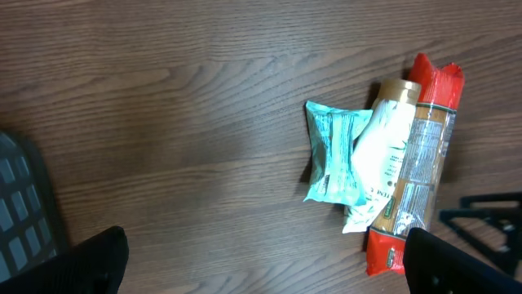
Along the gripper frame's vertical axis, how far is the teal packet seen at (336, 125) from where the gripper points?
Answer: Down by 4.6cm
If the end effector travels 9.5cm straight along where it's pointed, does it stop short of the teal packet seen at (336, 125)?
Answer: Yes
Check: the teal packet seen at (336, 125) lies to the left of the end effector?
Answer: No
